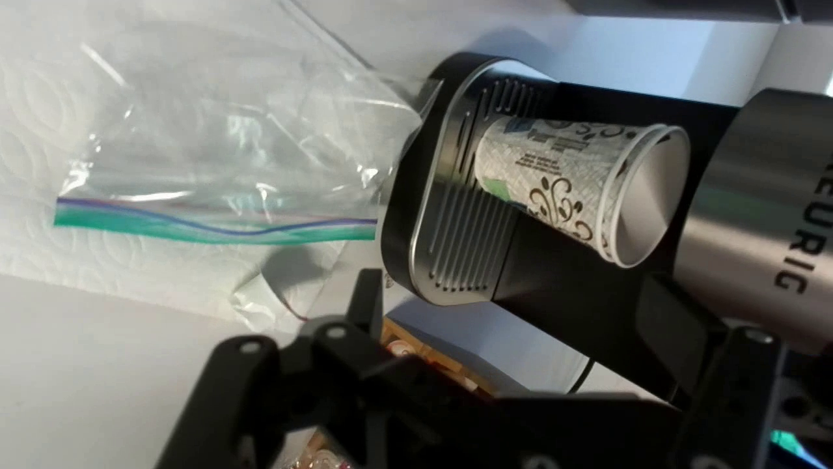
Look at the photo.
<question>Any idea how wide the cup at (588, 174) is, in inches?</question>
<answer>3.0</answer>
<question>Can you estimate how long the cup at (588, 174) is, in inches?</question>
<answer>5.2</answer>
